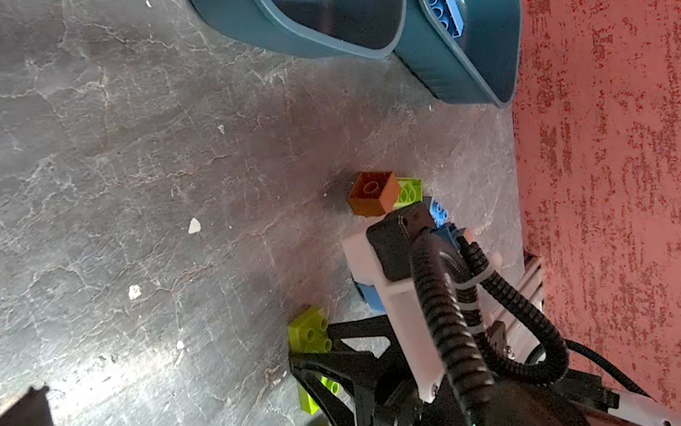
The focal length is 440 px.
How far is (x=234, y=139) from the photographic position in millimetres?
277

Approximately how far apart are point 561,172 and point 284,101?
607mm

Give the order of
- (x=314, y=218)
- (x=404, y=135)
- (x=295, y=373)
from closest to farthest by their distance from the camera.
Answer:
(x=295, y=373) < (x=314, y=218) < (x=404, y=135)

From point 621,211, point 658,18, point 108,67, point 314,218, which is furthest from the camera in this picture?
point 621,211

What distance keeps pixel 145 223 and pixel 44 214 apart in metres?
0.053

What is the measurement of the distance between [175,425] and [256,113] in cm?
18.3

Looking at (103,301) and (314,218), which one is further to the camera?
(314,218)

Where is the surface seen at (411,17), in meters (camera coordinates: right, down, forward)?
(0.056, -0.150, 0.359)

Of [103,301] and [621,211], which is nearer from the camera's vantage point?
[103,301]

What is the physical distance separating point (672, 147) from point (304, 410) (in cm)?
64.0

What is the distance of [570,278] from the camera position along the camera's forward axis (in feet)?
2.680

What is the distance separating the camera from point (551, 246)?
2.686 feet

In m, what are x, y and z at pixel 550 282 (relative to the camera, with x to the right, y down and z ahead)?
(0.346, 0.104, 0.838)

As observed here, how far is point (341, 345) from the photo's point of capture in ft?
1.134

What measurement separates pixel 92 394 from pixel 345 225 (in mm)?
222

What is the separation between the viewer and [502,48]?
1.717 ft

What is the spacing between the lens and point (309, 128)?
0.337m

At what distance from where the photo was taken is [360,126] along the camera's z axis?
0.392 metres

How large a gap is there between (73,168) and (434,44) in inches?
12.15

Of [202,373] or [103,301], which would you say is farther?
[202,373]

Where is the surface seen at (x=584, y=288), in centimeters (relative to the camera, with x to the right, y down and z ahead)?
(38.5, 10.7, 81.0)

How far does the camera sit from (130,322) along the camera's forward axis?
0.226 metres

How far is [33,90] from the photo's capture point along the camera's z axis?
0.587 ft
